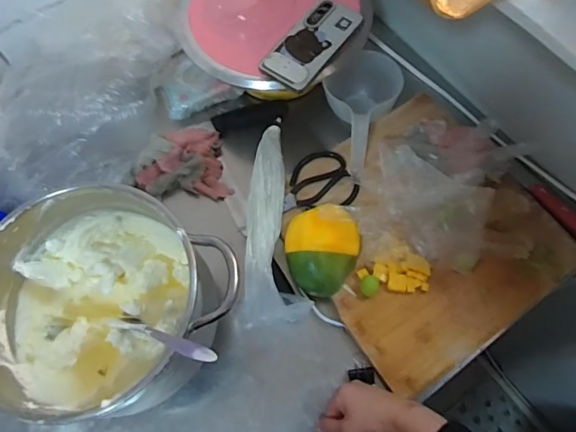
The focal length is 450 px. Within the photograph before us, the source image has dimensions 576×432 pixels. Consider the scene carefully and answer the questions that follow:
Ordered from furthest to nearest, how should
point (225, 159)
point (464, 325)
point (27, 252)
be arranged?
1. point (225, 159)
2. point (464, 325)
3. point (27, 252)

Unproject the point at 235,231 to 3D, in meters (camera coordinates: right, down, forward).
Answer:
(-0.078, 0.023, 0.674)

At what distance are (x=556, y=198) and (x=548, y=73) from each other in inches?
7.06

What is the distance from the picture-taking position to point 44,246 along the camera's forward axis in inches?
21.05

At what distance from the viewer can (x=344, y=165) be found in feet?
2.282

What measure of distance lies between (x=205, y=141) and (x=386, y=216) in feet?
1.006

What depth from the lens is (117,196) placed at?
492mm

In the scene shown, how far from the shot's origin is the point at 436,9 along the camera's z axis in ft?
1.452

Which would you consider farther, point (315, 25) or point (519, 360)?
point (519, 360)

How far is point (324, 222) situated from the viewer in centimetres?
63.4

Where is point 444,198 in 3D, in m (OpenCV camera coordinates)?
(0.201, -0.022, 0.573)

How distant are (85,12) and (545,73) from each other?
26.08 inches

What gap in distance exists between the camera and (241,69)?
682 mm

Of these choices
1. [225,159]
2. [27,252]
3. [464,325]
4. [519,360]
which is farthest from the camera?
[519,360]

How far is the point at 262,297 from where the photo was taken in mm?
572

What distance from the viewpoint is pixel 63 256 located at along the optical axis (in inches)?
21.59

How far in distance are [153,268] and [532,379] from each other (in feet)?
3.385

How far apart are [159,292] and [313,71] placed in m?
0.359

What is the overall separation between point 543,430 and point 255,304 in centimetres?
104.2

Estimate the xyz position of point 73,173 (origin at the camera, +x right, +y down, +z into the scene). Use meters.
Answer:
(-0.296, -0.059, 0.633)

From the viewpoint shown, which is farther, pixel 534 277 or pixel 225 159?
pixel 225 159

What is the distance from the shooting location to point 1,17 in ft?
2.310

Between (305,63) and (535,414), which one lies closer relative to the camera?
(305,63)
